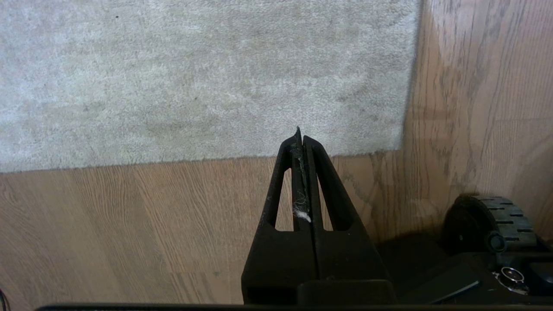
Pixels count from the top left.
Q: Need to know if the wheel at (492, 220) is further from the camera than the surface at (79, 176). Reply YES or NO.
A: NO.
